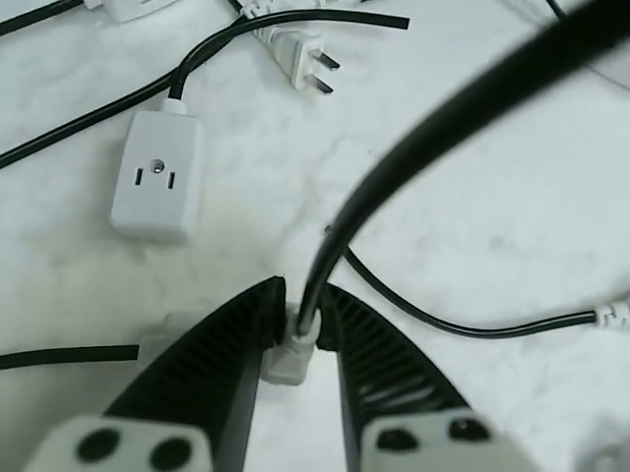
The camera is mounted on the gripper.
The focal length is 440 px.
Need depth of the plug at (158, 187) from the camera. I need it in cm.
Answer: About 16.8 cm.
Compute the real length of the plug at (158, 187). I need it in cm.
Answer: It's about 5.9 cm long.
